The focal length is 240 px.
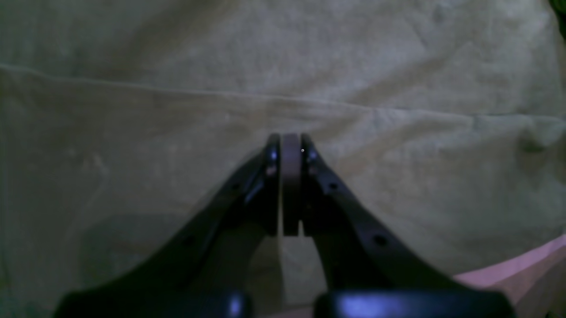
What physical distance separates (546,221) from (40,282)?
1.044 ft

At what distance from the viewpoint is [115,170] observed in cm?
11.4

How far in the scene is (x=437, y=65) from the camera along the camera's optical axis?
15.7 cm

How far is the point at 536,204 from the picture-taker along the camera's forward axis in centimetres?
17.7

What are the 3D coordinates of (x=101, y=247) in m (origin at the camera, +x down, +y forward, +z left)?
(0.041, 0.114, 0.090)

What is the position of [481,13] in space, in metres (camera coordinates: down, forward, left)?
(-0.102, 0.163, -0.134)

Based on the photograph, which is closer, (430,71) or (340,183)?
(340,183)

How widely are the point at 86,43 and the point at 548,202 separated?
31.2cm

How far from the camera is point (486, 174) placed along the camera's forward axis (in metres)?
0.166

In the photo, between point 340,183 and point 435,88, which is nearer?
point 340,183

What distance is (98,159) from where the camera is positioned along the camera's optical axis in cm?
11.2

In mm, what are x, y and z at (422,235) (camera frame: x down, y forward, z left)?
(47, 153, -86)

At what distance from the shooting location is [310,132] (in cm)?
13.6

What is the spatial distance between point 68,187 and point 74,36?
0.070 meters

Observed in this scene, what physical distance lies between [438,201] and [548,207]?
0.102 metres

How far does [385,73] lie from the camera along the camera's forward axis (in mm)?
148

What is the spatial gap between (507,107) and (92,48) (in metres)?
0.258

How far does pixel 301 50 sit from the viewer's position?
0.135 metres

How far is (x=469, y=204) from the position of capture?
0.534 feet

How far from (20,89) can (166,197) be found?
0.078 metres
